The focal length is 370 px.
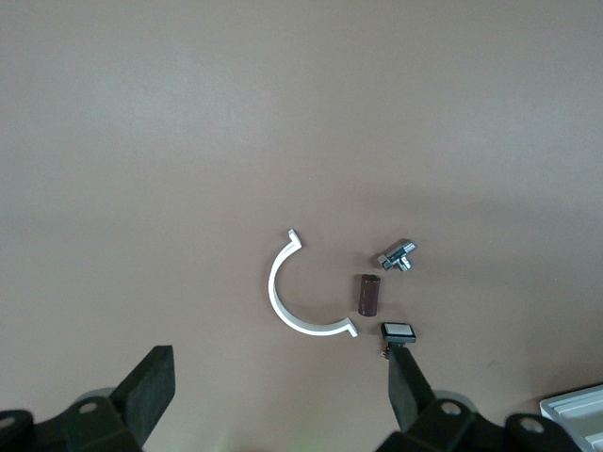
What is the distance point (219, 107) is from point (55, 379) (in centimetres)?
54.8

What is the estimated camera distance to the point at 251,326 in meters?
0.607

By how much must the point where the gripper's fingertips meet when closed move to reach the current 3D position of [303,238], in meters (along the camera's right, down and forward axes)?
(0.009, -0.049, 0.409)

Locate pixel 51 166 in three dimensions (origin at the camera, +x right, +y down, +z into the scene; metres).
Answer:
(-0.385, -0.097, 0.550)

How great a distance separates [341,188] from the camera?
0.555m

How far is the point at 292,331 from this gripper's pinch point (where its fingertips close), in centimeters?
45.7

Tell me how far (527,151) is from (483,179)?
74 millimetres

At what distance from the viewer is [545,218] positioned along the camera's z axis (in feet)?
1.846

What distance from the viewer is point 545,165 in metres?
0.544

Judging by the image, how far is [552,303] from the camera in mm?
594

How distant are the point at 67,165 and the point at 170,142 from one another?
0.164 meters

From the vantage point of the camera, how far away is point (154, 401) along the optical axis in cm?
13.3

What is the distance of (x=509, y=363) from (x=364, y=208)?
1.217ft

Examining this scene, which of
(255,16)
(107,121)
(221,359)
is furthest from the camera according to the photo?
(221,359)

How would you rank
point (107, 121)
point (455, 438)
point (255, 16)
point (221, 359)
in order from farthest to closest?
point (221, 359)
point (107, 121)
point (255, 16)
point (455, 438)

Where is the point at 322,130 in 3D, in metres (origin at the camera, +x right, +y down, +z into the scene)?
(0.027, -0.146, 0.536)

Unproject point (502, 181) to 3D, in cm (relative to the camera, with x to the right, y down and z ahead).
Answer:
(30.1, -7.4, 55.0)

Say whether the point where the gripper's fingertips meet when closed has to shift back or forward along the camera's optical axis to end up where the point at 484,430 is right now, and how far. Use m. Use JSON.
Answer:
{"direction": "back", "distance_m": 0.062}

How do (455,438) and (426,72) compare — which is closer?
(455,438)

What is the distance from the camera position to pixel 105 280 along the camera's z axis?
23.26 inches

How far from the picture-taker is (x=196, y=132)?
53.8 cm

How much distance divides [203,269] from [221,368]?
180mm

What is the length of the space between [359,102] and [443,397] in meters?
0.477

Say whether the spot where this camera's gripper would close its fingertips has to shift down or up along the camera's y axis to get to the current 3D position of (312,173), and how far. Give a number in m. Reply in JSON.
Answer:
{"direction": "up", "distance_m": 0.147}

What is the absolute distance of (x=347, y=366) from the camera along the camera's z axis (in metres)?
0.622

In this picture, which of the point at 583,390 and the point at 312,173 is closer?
the point at 312,173

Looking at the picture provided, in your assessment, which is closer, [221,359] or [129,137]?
[129,137]
